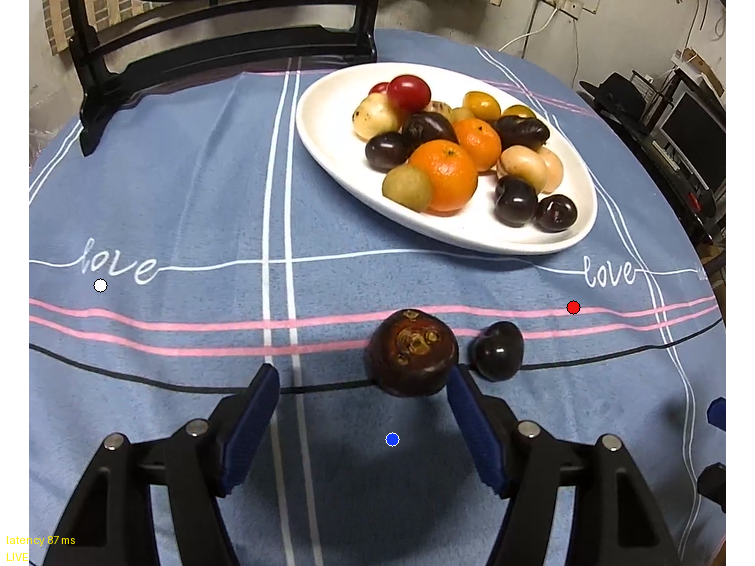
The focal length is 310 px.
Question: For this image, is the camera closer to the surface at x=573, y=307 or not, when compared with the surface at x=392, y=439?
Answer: No.

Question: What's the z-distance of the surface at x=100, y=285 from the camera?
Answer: 13.1 centimetres.

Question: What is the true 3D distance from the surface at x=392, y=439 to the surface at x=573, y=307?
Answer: 14.6 centimetres.

